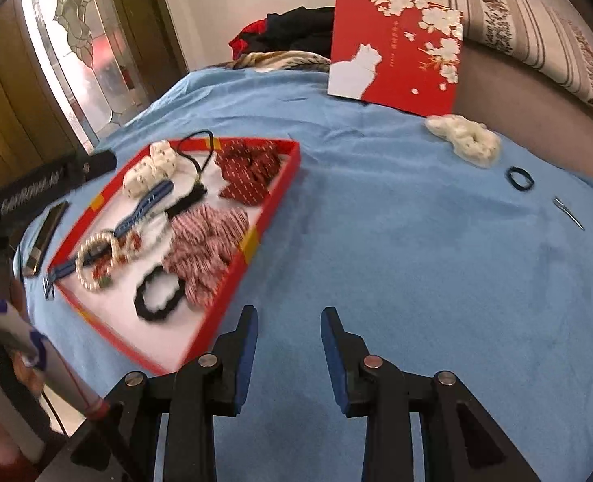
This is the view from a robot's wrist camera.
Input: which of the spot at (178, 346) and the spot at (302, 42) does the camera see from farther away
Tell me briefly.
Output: That's the spot at (302, 42).
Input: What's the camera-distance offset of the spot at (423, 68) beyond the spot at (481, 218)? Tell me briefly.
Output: I'd say 9.3 centimeters.
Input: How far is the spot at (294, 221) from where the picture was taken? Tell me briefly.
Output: That's 24.0 centimeters.
